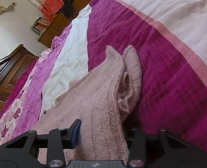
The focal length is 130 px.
the bunched sleeve at (131, 78) range from camera = 16 cm
camera distance difference the point at (123, 5) vs the point at (183, 6) = 23 cm
3D dist the bunched sleeve at (131, 78) to the point at (183, 6) = 15 cm
farther target (the point at (2, 103), the point at (8, 37)) = the point at (8, 37)
spatial distance the point at (8, 37) to the point at (123, 5) = 224 cm
3D distance between the point at (192, 66) and the point at (72, 46) = 59 cm
